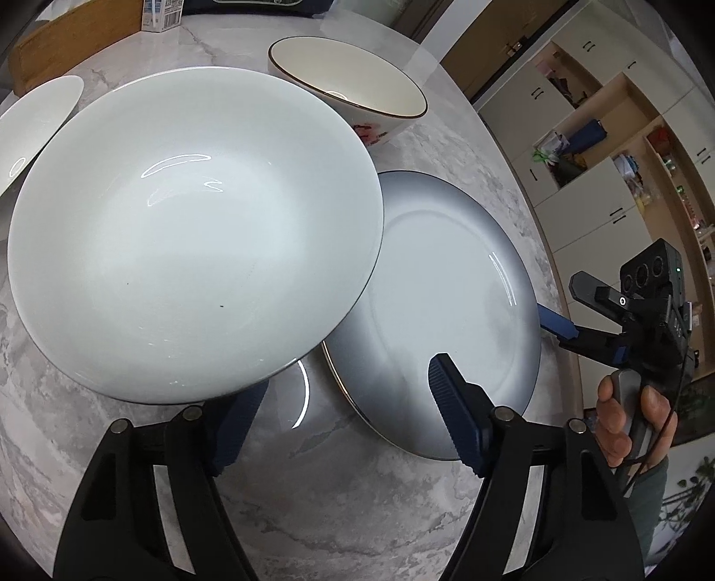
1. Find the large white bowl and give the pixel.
<192, 224>
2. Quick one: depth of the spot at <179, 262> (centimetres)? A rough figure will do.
Approximately 12 cm
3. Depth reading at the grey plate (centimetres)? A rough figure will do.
Approximately 19 cm
